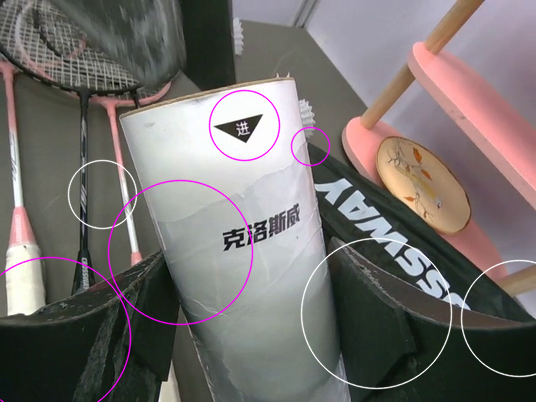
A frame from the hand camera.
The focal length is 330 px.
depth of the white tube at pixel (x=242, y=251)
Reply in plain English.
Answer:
Along the camera's viewing axis, the white tube at pixel (x=242, y=251) is 9.5 centimeters out.
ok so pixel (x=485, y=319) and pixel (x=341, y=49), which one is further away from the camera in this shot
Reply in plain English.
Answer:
Of the pair pixel (x=485, y=319) and pixel (x=341, y=49), the one farther out is pixel (x=341, y=49).
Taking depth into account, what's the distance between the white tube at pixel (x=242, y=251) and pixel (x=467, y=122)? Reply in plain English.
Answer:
The white tube at pixel (x=242, y=251) and pixel (x=467, y=122) are 42.7 centimeters apart.
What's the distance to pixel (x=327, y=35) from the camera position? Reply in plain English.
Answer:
The distance between the lens and pixel (x=327, y=35) is 81.7 centimeters.
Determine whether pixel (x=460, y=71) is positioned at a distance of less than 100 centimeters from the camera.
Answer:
Yes
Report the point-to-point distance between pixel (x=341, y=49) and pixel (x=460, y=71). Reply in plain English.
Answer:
Taking depth into account, pixel (x=341, y=49) and pixel (x=460, y=71) are 34.8 centimeters apart.
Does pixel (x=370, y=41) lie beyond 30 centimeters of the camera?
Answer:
Yes
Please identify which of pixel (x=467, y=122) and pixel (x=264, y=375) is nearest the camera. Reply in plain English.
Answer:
Out of pixel (x=467, y=122) and pixel (x=264, y=375), closest to the camera is pixel (x=264, y=375).
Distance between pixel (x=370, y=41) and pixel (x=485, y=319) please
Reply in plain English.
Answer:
Going straight from pixel (x=370, y=41) to pixel (x=485, y=319) covers 78.9 centimeters.
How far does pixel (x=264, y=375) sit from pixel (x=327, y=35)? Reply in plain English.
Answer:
Measured point to point, pixel (x=327, y=35) and pixel (x=264, y=375) are 87.1 centimeters apart.
